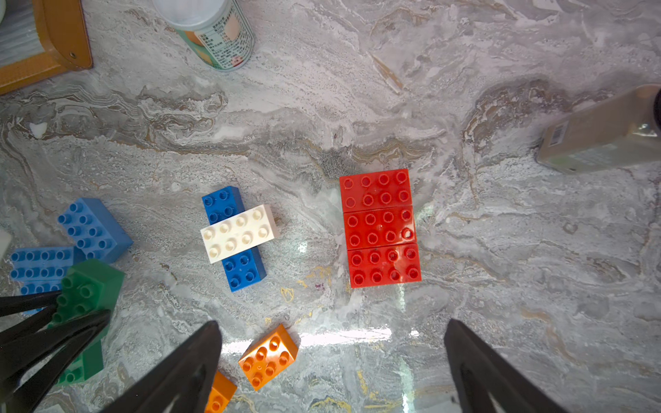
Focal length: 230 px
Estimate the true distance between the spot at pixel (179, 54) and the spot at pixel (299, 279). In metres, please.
Around 0.276 m
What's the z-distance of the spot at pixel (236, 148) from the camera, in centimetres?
Around 25.9 cm
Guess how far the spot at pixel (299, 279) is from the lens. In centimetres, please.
Around 24.9 cm
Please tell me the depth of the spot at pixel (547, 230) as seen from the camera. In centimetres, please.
Around 24.3 cm
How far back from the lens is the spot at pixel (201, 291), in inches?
Around 9.9 in
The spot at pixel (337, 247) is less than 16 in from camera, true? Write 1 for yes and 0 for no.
1
